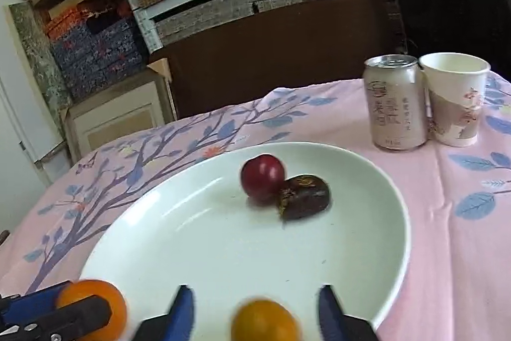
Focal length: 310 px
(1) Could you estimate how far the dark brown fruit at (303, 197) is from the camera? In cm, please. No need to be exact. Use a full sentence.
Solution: The camera sees the dark brown fruit at (303, 197) at a depth of 24 centimetres.
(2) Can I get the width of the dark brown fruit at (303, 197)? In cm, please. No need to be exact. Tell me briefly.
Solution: The dark brown fruit at (303, 197) is roughly 4 centimetres across.
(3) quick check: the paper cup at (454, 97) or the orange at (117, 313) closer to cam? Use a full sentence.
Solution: Between the paper cup at (454, 97) and the orange at (117, 313), the one closer to the camera is the orange.
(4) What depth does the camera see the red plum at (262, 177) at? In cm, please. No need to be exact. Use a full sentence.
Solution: Looking through the camera, the red plum at (262, 177) is about 26 centimetres away.
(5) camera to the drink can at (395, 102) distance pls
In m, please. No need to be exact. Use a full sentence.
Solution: The drink can at (395, 102) lies at roughly 0.26 metres from the camera.
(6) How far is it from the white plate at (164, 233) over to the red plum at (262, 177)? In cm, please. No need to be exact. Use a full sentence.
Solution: In the real scene, the white plate at (164, 233) and the red plum at (262, 177) are separated by 11 centimetres, point to point.
